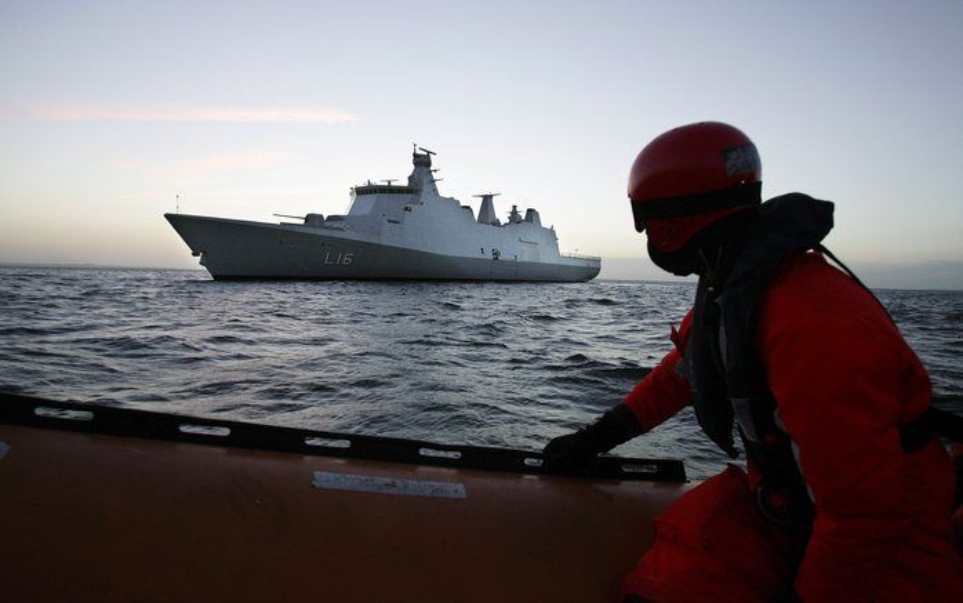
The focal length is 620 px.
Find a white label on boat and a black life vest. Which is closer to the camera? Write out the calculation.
White label on boat: at (388, 485), depth ≈ 154.0 cm
Black life vest: at (740, 353), depth ≈ 111.4 cm
Compare the depths: 111.4 < 154.0
Answer: black life vest
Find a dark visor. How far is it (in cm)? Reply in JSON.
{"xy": [696, 203], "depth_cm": 123.9}
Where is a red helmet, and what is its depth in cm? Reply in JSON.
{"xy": [693, 181], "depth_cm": 123.9}
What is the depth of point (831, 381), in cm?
94.9
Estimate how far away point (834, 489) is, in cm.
96.0
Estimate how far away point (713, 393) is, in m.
1.305
